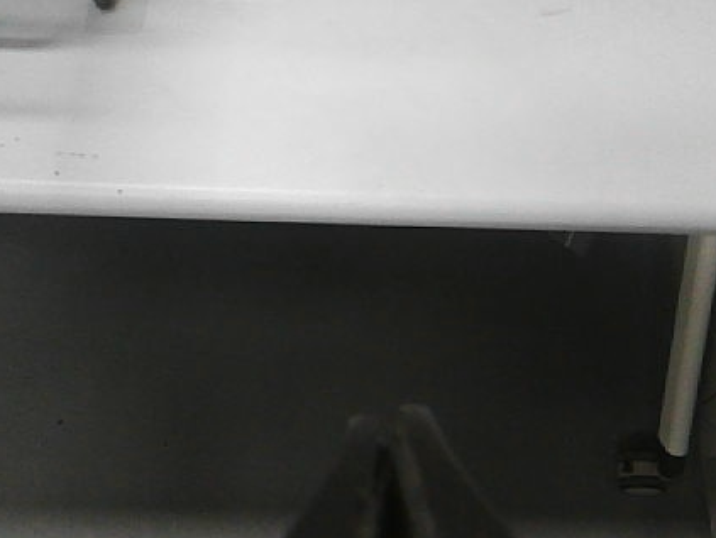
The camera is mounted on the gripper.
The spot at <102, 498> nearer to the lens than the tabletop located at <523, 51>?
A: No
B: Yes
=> A: No
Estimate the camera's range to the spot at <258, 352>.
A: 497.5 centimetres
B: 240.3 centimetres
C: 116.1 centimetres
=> C: 116.1 centimetres
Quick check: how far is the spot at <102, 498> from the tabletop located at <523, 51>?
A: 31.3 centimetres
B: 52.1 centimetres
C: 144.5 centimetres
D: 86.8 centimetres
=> D: 86.8 centimetres
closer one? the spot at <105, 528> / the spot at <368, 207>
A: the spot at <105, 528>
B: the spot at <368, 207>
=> B: the spot at <368, 207>
